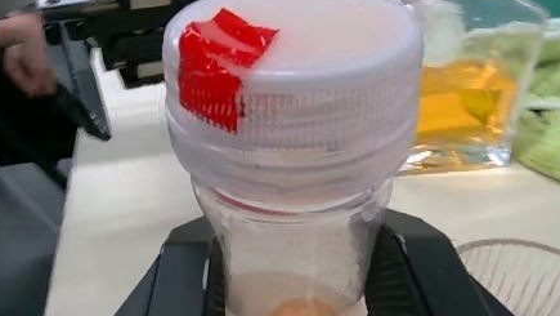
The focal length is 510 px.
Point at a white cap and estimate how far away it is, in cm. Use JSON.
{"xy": [323, 133], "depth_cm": 6.2}
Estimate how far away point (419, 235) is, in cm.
7.7
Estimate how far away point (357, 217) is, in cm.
7.4
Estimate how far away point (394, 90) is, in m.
0.064
